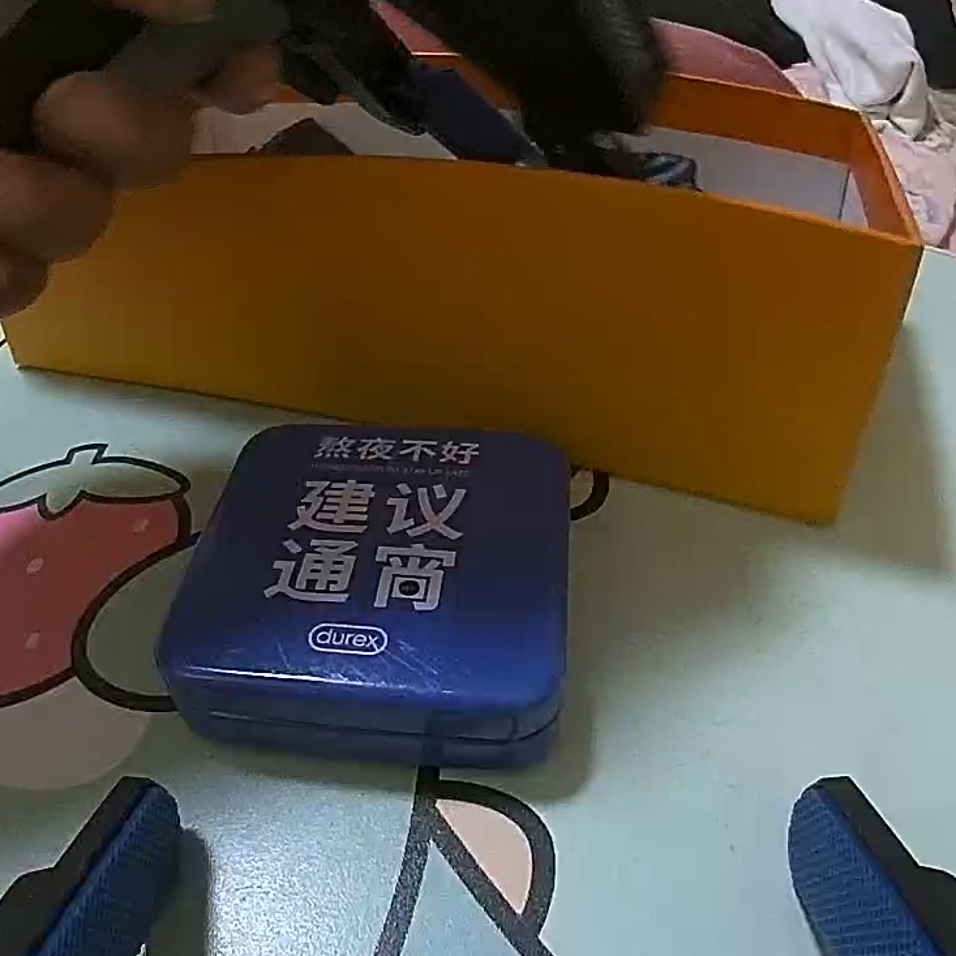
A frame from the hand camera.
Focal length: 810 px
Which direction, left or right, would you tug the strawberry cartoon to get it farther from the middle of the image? left
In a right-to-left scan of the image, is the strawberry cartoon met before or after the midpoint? after
